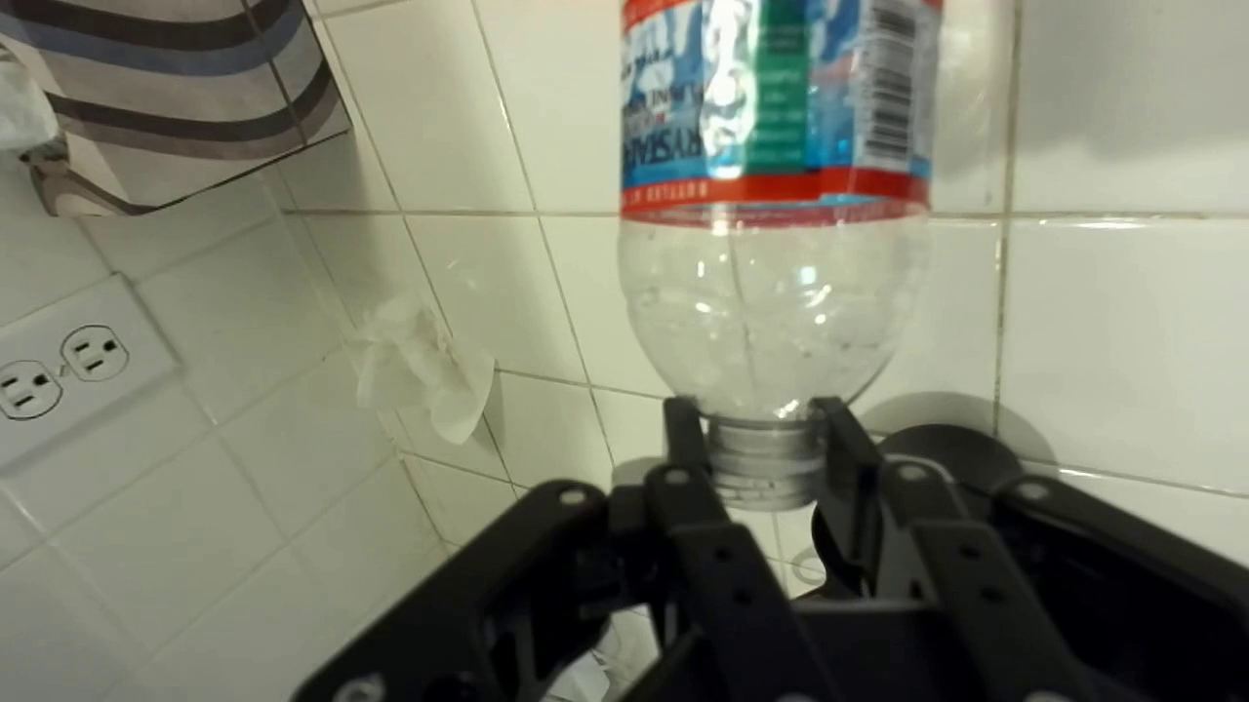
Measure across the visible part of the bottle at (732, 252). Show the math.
Physical span ≈ 5.8 cm
Edges: (618, 251), (926, 256)
Span in the image = sqrt((926 - 618)^2 + (256 - 251)^2) = 308 px
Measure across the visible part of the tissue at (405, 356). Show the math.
Physical span ≈ 9.4 cm
Edges: (358, 338), (489, 390)
Span in the image = sqrt((489 - 358)^2 + (390 - 338)^2) = 141 px
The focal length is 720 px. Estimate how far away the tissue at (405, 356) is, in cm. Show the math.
Distance from the camera = focal length * physical span / span in the image = 720 * 9.4 / 141 = 48.0 cm
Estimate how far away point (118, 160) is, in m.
0.334
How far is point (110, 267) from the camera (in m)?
0.437
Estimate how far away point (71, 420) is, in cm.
42.8
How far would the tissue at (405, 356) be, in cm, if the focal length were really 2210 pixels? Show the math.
Distance from the camera = focal length * physical span / span in the image = 2210 * 9.4 / 141 = 147.3 cm
